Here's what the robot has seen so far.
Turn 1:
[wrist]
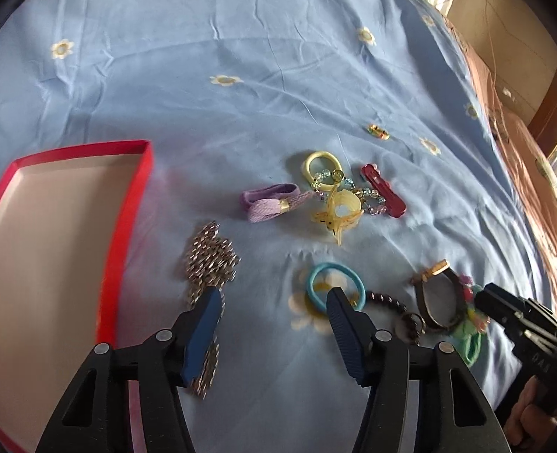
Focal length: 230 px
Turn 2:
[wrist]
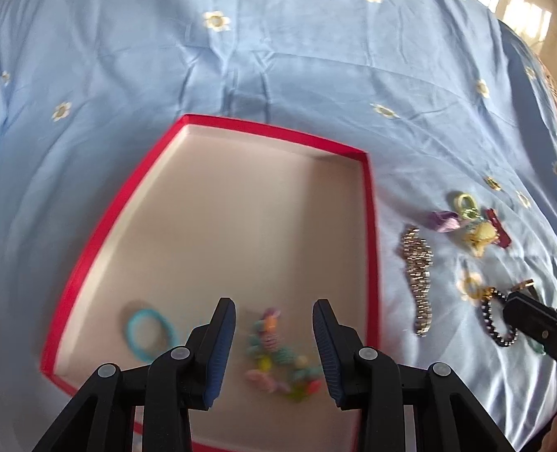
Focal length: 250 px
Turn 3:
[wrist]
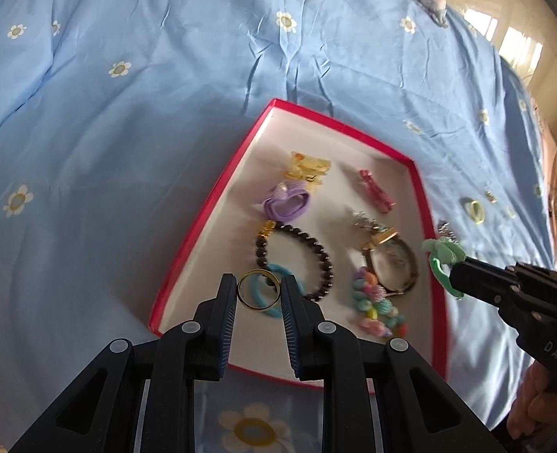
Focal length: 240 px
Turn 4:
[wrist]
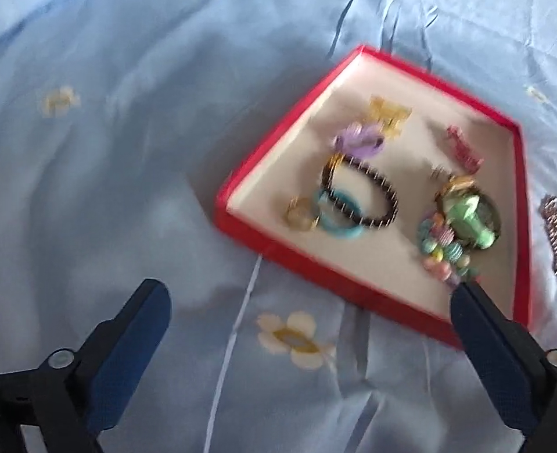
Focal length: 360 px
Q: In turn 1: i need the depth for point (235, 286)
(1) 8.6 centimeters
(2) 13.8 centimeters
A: (2)
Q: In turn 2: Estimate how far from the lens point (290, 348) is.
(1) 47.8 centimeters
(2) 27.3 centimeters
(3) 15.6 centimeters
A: (3)
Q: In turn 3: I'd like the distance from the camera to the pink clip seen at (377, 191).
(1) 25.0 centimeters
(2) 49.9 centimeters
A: (1)
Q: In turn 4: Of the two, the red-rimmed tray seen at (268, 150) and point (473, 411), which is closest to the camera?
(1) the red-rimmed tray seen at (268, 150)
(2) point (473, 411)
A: (2)
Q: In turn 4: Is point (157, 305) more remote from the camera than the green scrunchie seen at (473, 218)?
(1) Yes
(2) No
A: (2)
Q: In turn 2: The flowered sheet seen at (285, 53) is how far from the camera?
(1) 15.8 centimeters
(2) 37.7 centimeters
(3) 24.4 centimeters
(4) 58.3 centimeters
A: (2)
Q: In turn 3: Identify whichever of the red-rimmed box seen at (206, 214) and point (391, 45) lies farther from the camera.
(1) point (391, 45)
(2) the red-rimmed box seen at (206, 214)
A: (1)
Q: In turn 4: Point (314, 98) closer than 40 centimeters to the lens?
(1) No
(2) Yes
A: (2)
